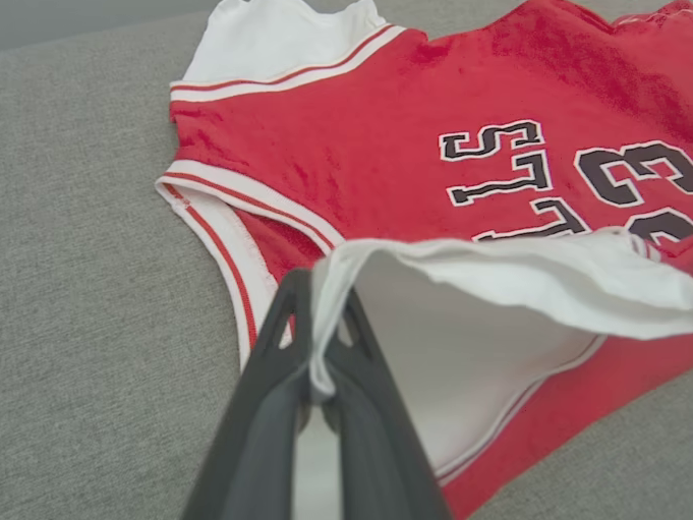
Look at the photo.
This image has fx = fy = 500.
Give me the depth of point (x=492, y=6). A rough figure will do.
16 inches
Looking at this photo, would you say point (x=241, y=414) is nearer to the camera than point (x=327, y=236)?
yes
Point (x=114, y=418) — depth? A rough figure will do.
7 inches
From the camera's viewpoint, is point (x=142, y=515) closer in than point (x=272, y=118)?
yes
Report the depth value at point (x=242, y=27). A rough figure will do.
13 inches
